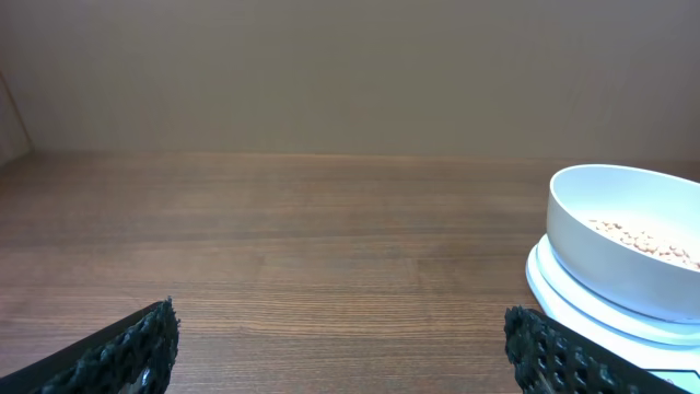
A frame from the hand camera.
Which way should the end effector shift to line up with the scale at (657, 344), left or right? right
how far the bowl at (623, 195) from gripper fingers 39cm
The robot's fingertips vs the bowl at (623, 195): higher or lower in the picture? lower
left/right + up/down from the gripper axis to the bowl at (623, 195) 28cm to the right / 8cm down
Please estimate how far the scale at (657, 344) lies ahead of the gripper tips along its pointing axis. 12cm
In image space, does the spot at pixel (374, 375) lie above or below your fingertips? below
